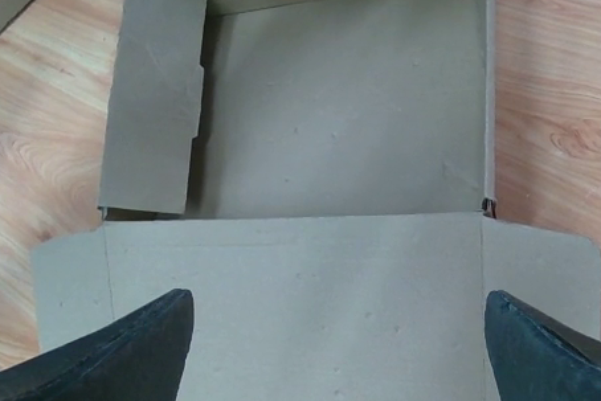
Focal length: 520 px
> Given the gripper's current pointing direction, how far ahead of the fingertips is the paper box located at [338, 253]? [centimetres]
Close to 11 cm.
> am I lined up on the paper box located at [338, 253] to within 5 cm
No
